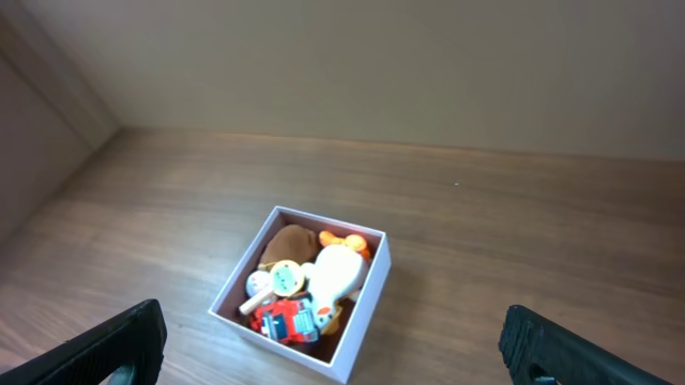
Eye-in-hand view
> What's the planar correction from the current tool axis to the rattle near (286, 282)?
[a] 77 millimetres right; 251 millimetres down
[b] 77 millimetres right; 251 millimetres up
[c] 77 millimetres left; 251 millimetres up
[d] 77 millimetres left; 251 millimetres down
[d]
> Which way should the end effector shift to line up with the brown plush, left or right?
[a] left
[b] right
[a]
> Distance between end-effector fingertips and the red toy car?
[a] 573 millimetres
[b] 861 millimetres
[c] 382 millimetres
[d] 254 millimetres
[c]
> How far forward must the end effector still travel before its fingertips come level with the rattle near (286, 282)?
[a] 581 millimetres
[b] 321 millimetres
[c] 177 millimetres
[b]
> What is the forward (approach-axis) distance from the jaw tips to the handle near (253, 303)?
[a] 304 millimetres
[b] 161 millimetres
[a]
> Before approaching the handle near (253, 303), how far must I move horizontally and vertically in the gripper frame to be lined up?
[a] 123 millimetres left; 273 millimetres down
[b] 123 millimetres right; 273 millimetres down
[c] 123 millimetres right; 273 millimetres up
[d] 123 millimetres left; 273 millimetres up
[a]
